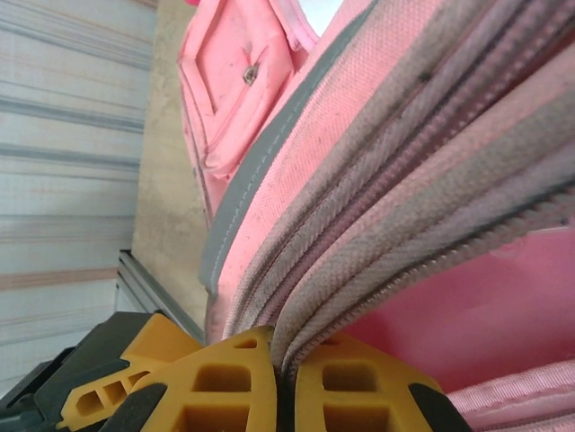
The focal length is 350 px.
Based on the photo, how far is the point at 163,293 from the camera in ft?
1.82

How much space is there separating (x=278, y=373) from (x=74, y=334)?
2.482 ft

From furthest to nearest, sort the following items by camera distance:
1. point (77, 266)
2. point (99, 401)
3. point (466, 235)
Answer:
point (77, 266), point (99, 401), point (466, 235)

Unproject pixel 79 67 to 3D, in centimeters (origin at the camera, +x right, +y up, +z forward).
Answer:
(-34.2, 23.9, 56.7)

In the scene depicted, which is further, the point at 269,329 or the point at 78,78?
the point at 78,78

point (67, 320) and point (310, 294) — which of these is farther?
point (67, 320)

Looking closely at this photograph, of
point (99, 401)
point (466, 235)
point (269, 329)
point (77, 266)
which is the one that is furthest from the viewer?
point (77, 266)

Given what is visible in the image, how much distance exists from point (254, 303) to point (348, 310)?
28 millimetres

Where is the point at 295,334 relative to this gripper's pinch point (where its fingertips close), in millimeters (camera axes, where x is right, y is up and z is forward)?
(0, 12, -23)

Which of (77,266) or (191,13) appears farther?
(77,266)

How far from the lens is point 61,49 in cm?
54.5

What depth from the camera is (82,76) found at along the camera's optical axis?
22.54 inches

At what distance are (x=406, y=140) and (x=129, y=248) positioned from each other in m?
0.72

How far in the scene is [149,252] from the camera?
1.987ft

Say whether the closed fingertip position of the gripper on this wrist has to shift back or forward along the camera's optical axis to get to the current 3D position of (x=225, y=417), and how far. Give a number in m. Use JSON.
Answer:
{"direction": "back", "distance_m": 0.034}

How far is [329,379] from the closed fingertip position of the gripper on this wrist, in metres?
0.02

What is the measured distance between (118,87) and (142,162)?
0.440 ft

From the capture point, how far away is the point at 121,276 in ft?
2.27

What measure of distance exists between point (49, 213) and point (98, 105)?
20.1 cm

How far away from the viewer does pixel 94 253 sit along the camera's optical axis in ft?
2.14

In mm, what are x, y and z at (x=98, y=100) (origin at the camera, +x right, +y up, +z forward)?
(-326, 196, 595)

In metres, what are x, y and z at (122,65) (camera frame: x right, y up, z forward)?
(-0.289, 0.260, 0.604)

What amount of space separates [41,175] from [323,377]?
658 mm

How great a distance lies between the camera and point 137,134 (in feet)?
2.13

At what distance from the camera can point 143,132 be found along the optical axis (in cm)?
65.4

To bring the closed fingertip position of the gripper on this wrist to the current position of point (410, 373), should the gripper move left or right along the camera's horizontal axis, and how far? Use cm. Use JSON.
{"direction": "right", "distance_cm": 2.2}

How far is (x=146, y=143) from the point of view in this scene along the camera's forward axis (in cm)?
61.3
